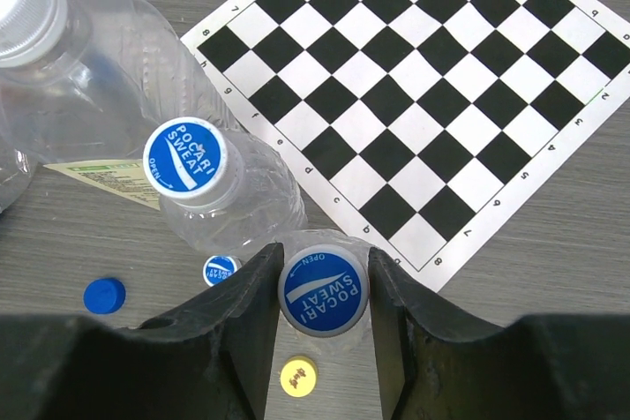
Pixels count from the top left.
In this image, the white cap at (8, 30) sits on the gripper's left.
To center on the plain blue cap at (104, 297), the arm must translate left.
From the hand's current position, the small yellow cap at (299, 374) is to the left.
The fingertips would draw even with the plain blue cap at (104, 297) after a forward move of six centimetres.
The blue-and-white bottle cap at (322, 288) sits three centimetres from the gripper's fingertips.
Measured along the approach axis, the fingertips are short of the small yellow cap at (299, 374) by one centimetre.
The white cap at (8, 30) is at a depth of twelve centimetres.
